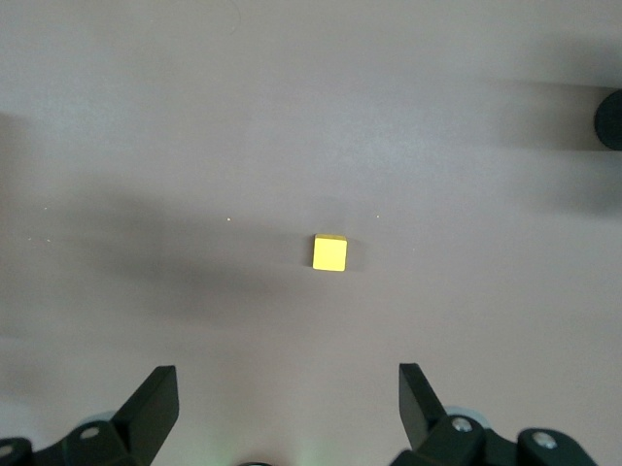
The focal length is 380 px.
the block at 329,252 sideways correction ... Right 0.040 meters.
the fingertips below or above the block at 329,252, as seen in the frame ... Below.
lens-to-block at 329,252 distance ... 0.586 meters.
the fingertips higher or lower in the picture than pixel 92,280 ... Lower.
